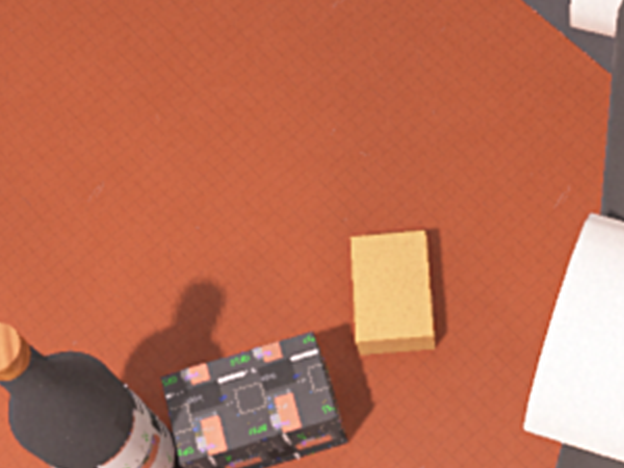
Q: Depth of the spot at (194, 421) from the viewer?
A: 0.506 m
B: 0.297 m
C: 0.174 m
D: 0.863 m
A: D
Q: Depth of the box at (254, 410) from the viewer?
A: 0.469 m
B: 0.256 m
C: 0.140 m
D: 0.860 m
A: D
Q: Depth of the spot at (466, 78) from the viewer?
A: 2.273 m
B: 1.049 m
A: B
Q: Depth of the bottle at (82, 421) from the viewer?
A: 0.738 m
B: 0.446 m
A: A
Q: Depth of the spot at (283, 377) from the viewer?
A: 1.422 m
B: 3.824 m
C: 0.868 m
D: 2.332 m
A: C
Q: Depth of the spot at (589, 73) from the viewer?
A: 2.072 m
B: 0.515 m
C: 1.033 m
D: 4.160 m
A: C
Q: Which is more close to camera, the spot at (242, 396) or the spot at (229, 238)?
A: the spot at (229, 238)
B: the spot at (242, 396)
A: B
